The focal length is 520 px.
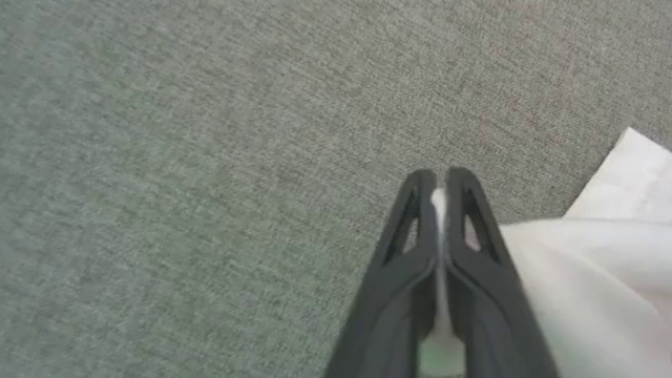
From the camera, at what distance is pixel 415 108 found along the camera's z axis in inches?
5.99

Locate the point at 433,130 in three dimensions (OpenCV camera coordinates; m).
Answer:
(0.028, -0.017, 0.152)

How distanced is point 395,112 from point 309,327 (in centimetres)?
6.1

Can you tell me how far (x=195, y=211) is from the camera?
0.463 feet

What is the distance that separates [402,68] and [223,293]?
0.077 meters

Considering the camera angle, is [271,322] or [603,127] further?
[603,127]

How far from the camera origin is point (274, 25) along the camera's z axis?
0.149 m

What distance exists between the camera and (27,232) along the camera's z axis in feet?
0.449

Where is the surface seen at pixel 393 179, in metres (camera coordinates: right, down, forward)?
(0.016, -0.003, 0.149)

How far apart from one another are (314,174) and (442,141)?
0.038 metres

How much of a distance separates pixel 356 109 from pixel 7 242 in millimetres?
85

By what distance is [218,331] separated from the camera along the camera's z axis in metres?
0.141

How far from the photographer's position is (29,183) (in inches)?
5.41

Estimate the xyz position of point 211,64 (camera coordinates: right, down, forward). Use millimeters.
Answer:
(-33, -33, 145)

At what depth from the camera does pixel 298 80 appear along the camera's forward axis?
14.8 cm

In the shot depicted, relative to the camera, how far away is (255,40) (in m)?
0.147

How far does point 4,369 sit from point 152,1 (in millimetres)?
91

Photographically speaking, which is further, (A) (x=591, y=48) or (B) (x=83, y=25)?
(A) (x=591, y=48)

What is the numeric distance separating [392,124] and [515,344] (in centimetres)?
9.4

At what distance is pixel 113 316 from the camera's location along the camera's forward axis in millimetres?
138
